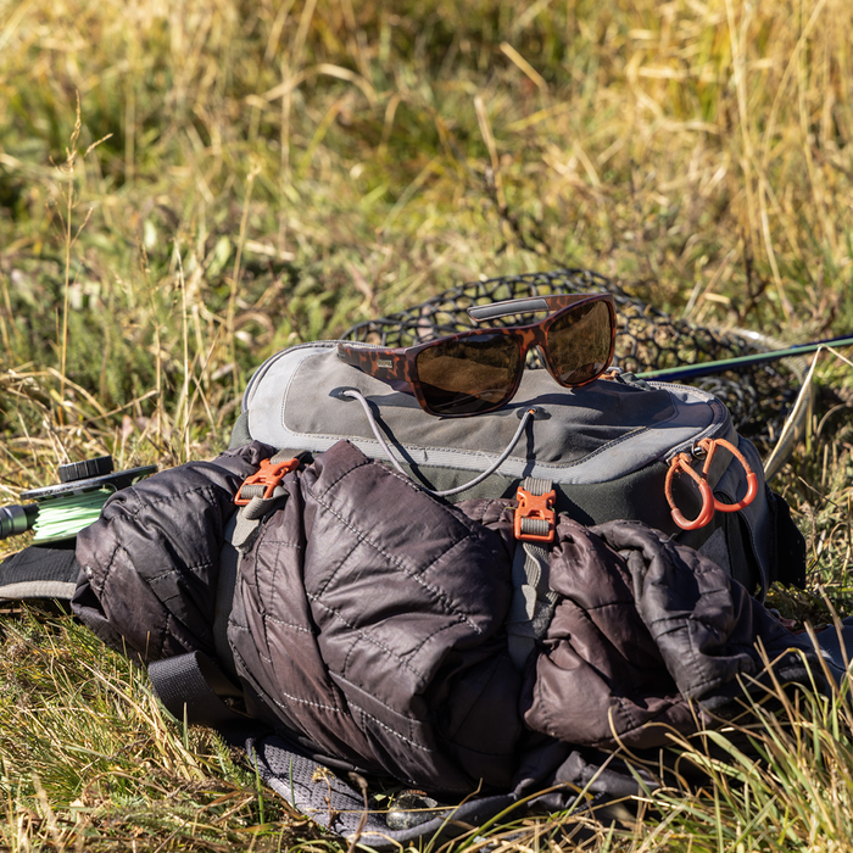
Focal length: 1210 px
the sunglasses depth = 64.7 centimetres
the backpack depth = 62.2 centimetres
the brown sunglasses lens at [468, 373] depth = 64.6 centimetres
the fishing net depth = 87.7 centimetres
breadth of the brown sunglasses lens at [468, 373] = 5.6 centimetres
